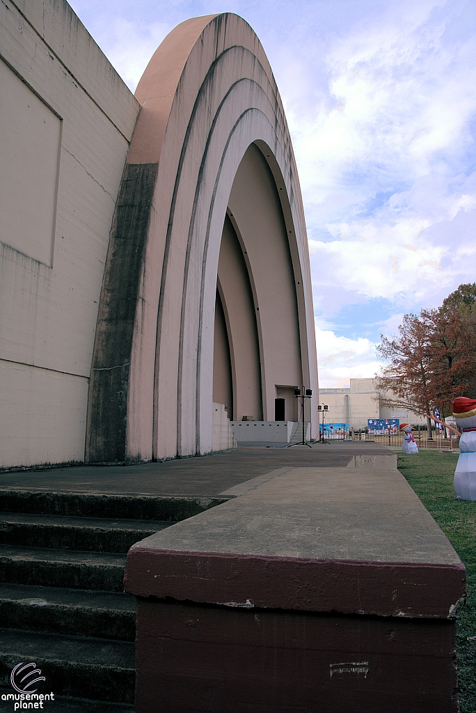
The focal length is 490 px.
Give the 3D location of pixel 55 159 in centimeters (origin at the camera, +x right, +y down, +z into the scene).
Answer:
(-253, -274, 683)

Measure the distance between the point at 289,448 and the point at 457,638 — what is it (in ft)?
41.4

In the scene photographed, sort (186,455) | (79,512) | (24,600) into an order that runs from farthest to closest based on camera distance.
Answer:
(186,455)
(79,512)
(24,600)

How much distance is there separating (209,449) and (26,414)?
199 inches

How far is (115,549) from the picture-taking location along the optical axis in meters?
3.10

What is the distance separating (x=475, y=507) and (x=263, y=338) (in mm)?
20252

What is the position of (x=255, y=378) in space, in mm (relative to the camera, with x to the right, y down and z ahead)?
(950, 1221, 27453)

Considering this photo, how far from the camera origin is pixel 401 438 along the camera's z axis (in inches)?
1313

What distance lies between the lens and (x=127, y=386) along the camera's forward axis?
7293mm

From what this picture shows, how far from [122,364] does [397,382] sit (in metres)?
28.5

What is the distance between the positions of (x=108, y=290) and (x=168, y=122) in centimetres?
328

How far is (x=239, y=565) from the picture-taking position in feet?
5.68

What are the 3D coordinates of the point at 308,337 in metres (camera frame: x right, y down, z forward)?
(3.93, -1.06, 27.42)

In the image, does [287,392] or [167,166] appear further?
[287,392]

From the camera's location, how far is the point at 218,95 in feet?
38.7

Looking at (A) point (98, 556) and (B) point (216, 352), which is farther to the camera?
(B) point (216, 352)

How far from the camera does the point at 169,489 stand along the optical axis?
13.2 ft

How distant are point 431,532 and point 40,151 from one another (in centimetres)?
657

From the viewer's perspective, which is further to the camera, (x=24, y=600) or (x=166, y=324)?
(x=166, y=324)

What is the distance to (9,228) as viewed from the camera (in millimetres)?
5957

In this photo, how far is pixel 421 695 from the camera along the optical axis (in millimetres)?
1589

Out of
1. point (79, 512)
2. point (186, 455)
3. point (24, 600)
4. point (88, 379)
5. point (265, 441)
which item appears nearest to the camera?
point (24, 600)

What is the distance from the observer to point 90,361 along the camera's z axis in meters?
7.54
